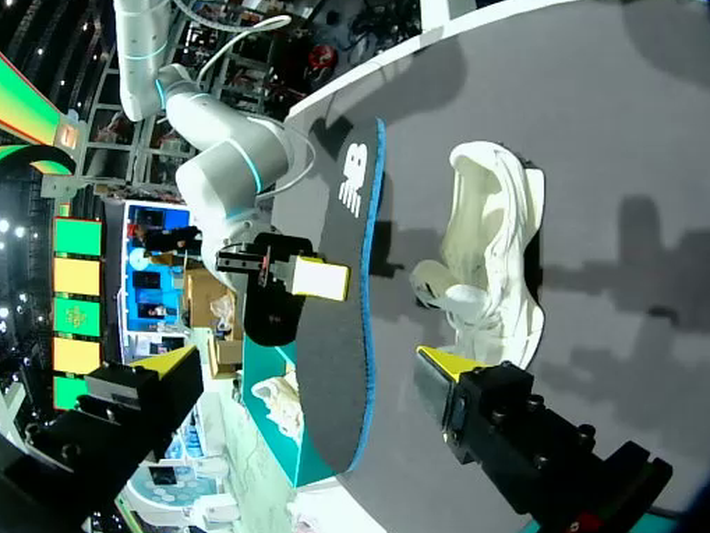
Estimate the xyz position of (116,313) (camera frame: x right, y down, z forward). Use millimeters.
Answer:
(-5168, 1152, 4883)

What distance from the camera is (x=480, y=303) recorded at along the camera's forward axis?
250 millimetres

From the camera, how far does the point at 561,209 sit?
279 mm

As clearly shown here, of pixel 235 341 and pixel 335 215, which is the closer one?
pixel 335 215

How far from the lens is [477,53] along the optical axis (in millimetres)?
346

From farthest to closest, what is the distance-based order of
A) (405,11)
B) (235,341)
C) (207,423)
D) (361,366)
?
1. (207,423)
2. (235,341)
3. (405,11)
4. (361,366)

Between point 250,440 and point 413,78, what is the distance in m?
4.244

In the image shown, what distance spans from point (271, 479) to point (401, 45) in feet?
12.962

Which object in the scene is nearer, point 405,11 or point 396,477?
point 396,477

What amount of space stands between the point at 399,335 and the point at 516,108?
39.6cm

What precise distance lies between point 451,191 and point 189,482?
19.303ft

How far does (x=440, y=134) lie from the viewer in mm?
424

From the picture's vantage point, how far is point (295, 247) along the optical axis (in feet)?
0.882

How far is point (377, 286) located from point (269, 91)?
7.672 ft

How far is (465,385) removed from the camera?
0.251 ft

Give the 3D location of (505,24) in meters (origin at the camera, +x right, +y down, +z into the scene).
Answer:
(0.250, -0.359, 0.294)

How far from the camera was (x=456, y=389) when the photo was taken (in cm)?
8.0

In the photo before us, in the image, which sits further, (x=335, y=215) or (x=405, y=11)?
(x=405, y=11)

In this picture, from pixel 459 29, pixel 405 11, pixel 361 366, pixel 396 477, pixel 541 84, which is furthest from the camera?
pixel 405 11

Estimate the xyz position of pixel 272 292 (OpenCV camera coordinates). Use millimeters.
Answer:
(-77, 25, 270)

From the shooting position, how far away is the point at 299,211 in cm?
81.7

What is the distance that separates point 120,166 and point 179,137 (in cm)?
50.5

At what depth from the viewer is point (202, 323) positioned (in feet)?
8.974
